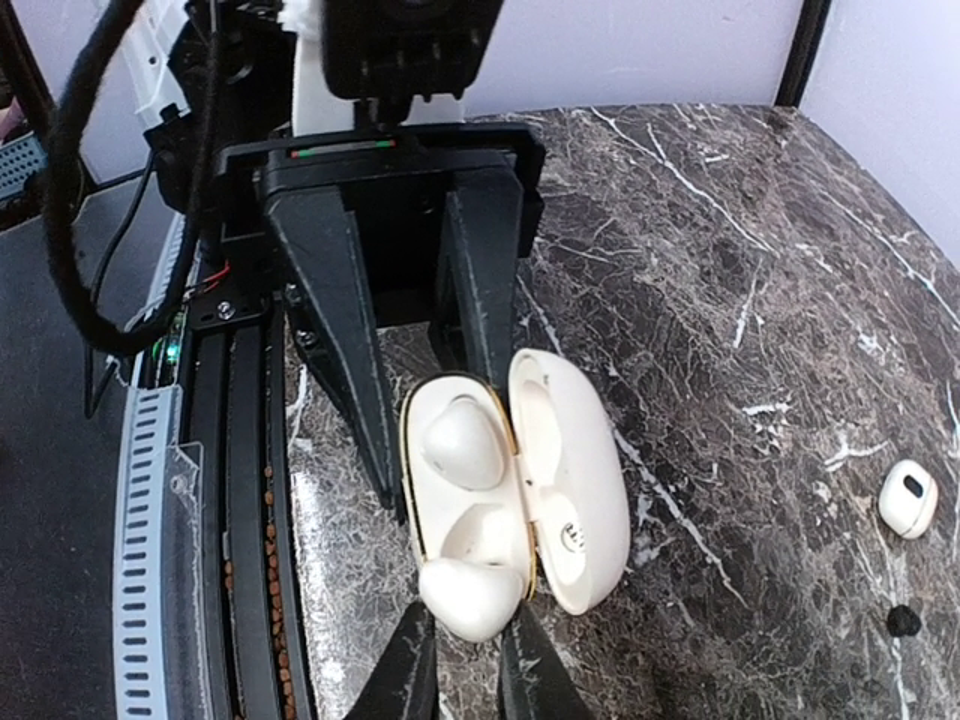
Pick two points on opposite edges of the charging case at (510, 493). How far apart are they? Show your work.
Real size ~ 4.1 cm
Opposite edges: (412, 517), (620, 468)
Size in pixels = sqrt((620 - 412)**2 + (517 - 468)**2) = 214 px
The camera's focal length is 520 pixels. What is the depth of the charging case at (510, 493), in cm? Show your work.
Distance = focal length * real size / size in pixels = 520 * 4.1 / 214 = 10.0 cm
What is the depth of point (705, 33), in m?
0.544
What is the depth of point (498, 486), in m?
0.101
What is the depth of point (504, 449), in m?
0.103
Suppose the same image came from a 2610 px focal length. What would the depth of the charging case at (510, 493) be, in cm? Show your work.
Distance = focal length * real size / size in pixels = 2610 * 4.1 / 214 = 50.0 cm
